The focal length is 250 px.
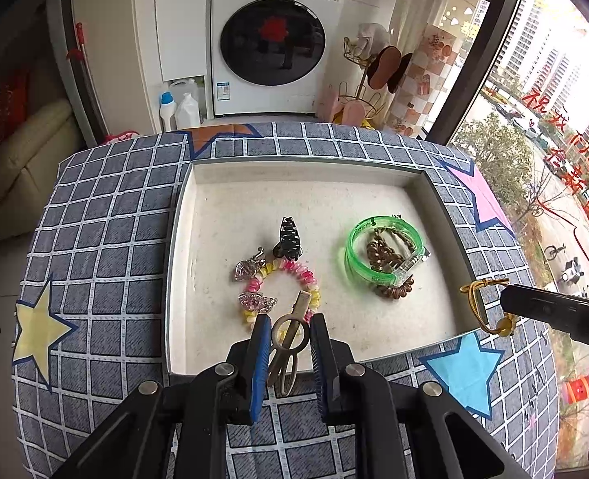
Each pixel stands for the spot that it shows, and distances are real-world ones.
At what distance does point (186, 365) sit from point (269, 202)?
18.2 centimetres

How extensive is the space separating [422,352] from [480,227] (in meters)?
0.233

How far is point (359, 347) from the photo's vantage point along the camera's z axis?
0.650ft

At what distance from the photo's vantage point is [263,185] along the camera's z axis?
0.928ft

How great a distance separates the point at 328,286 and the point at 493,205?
37.3 cm

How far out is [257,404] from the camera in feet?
0.228

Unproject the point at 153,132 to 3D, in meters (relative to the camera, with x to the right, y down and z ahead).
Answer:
(-0.641, -0.501, 0.951)

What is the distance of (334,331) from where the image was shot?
0.203 m

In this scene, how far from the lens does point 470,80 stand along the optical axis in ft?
2.413

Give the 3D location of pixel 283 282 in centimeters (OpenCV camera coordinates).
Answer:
(-1.0, 3.8, 22.0)

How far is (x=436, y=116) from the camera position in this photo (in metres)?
1.014

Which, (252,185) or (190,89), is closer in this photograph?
(252,185)

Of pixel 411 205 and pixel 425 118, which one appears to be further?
pixel 425 118

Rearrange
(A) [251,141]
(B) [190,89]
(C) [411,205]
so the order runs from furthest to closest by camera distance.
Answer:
(B) [190,89] → (A) [251,141] → (C) [411,205]

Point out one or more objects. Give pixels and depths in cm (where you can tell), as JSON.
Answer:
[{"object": "rack", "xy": [361, 83], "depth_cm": 114.8}, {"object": "washing machine", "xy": [274, 43], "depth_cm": 92.8}, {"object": "pink-yellow bead bracelet", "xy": [284, 290]}, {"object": "shallow tray", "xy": [309, 164], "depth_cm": 27.6}, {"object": "green bangle", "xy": [386, 251]}, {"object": "bronze metal hair clip", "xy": [288, 345]}]

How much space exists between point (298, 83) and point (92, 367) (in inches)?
54.77

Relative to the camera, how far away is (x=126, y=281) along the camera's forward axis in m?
0.203

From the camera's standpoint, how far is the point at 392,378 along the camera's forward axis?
0.616ft
